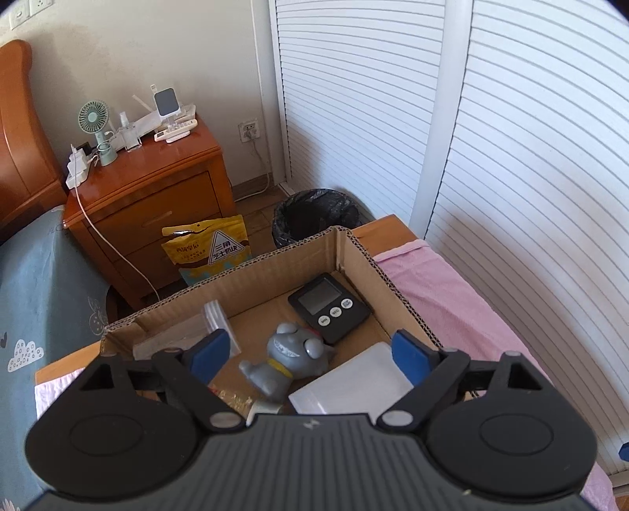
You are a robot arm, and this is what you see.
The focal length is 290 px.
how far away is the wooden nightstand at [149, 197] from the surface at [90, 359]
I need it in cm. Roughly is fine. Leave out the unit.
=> 52
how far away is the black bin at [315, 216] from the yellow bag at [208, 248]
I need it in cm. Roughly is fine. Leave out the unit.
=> 34
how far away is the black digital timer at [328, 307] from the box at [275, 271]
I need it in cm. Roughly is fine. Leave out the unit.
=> 6
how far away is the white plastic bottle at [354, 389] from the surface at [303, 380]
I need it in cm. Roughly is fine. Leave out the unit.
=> 6
